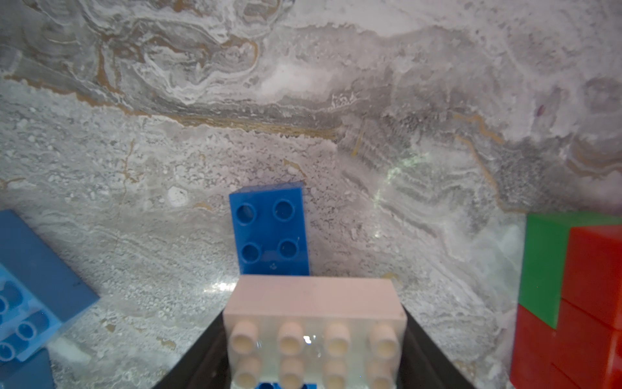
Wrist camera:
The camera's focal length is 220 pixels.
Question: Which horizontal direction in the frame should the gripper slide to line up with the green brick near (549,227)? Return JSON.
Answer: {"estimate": "right"}

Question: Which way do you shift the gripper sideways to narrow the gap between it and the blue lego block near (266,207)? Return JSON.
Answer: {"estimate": "left"}

